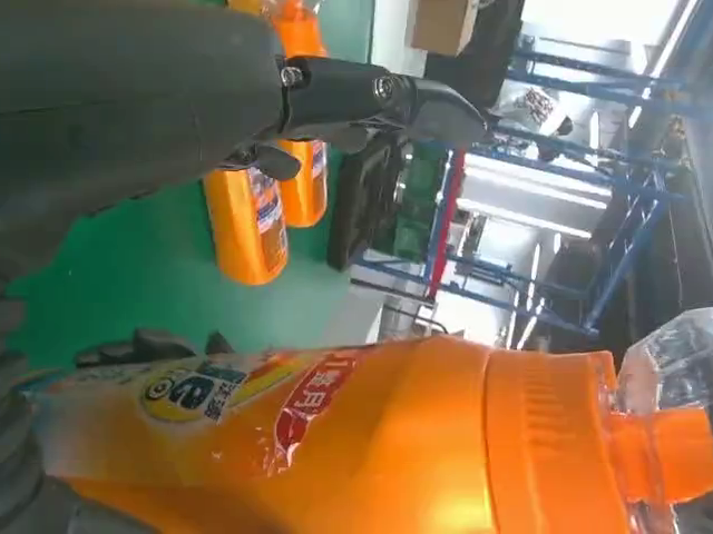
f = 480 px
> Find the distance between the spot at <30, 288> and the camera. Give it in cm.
30.3
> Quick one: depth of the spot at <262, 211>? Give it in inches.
19.0
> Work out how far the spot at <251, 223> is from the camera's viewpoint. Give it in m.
0.475
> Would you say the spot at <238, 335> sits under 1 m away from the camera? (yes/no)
yes
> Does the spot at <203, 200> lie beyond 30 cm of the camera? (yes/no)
yes
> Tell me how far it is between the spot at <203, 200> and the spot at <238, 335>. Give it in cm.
21.4
